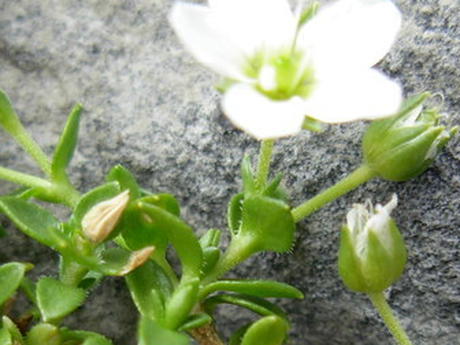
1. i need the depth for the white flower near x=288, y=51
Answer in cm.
6.7
